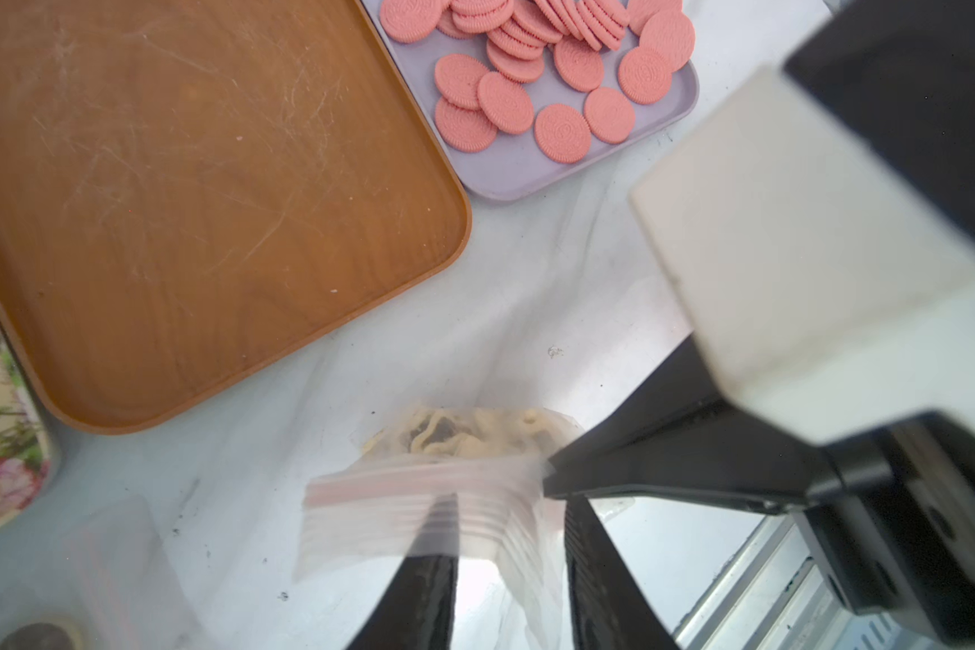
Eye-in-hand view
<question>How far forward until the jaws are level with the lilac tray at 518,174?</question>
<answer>8.2 inches</answer>
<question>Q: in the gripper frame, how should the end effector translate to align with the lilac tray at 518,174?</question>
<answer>right by 0.1 inches / up by 1.8 inches</answer>
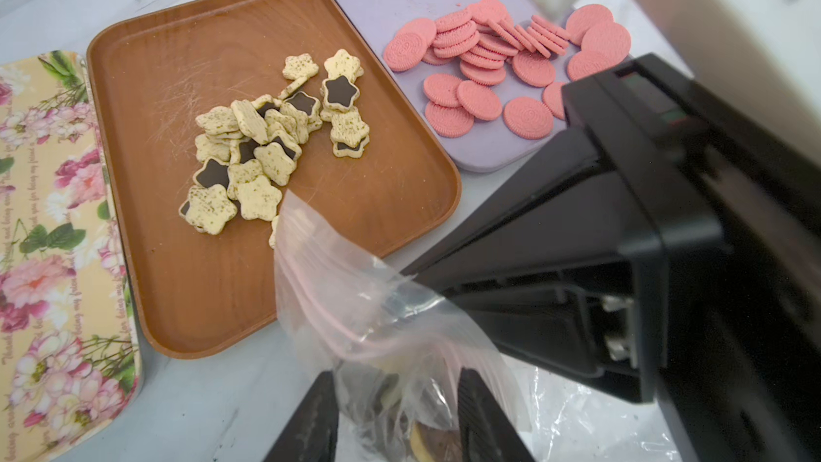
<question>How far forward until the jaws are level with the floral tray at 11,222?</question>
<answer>5.1 inches</answer>
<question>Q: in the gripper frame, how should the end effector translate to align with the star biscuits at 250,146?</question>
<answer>left by 4.2 inches / up by 0.6 inches</answer>
